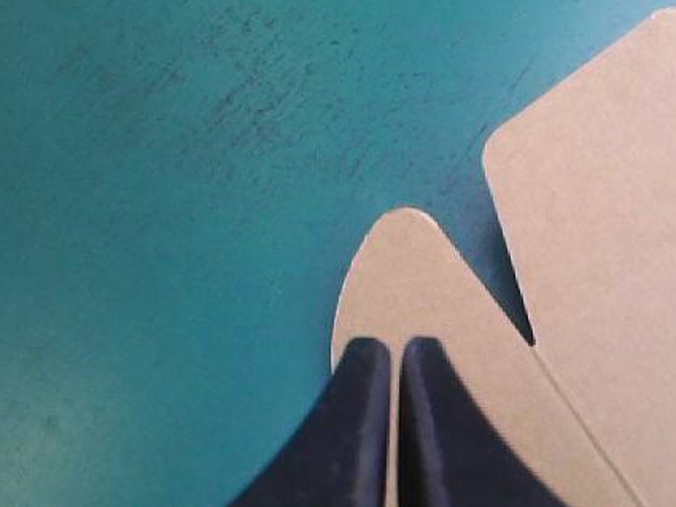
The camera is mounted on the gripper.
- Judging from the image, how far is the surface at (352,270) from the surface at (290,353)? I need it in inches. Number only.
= 2.0
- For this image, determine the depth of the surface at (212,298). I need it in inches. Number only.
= 16.6
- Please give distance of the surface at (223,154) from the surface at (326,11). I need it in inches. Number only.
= 4.7
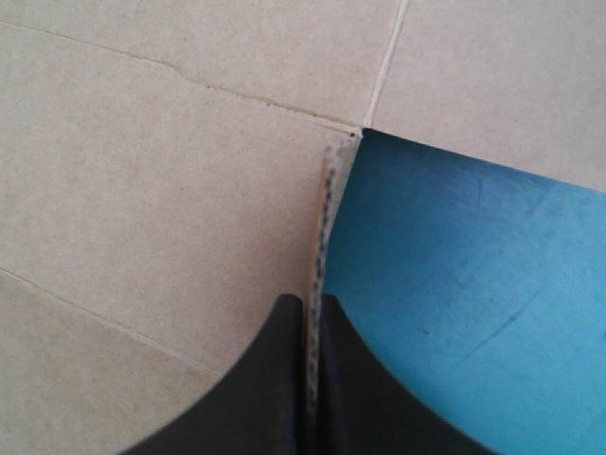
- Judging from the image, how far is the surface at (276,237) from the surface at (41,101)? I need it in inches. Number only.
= 5.2
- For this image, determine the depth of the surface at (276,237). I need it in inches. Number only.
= 8.4
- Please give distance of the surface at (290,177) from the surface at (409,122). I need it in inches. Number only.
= 2.2
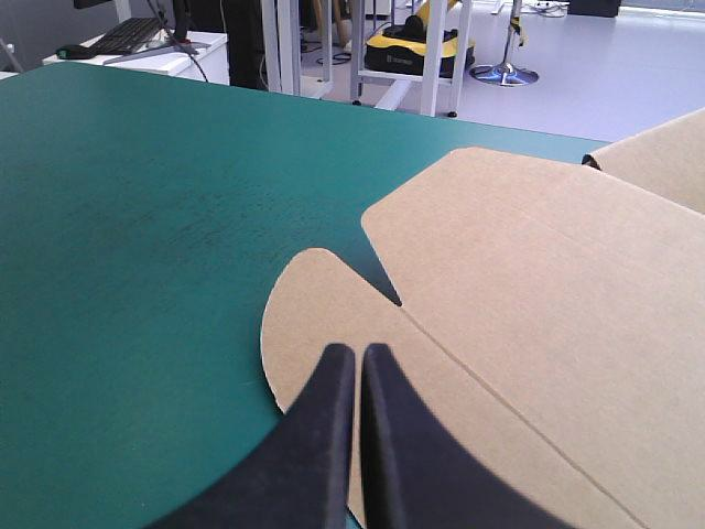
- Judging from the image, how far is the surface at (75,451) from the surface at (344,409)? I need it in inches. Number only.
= 11.0
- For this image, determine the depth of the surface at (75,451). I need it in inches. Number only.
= 12.0
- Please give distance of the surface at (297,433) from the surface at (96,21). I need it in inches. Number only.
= 85.0
